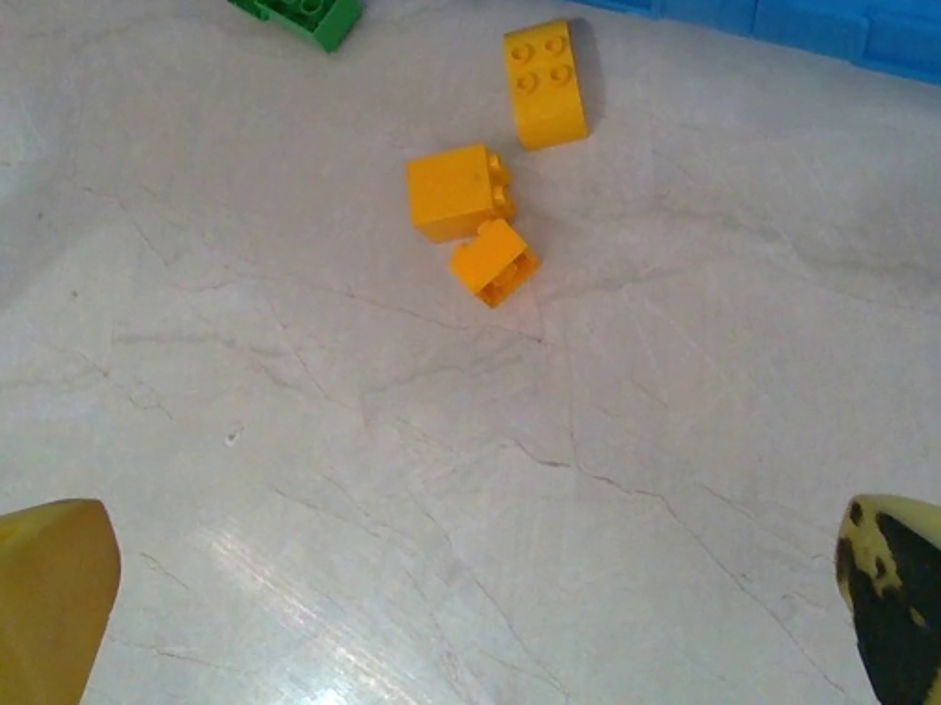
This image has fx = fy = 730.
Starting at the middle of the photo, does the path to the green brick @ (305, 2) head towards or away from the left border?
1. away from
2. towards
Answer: 2
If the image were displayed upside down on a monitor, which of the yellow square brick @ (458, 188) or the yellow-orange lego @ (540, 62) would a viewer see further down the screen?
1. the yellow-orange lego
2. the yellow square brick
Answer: 1
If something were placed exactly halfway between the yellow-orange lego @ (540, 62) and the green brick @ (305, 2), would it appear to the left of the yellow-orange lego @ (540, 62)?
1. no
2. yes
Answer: 2
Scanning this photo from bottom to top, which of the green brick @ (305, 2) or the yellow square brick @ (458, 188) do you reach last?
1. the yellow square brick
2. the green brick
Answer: 2
